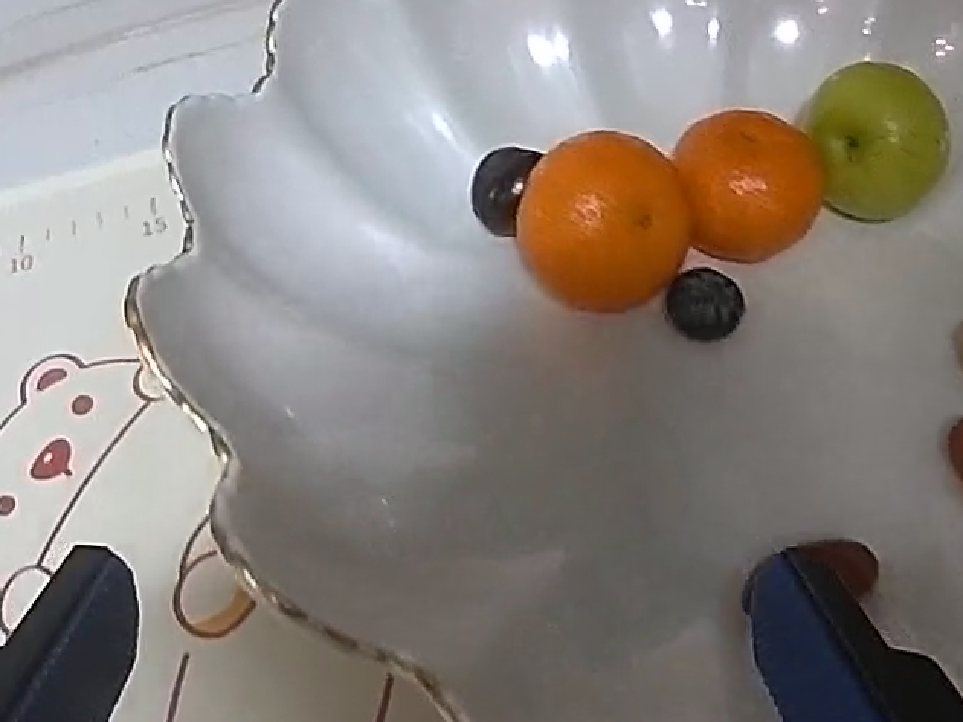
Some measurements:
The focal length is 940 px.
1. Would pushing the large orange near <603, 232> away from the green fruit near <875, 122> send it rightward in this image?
no
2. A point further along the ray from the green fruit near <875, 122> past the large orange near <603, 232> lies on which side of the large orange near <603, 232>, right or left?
left
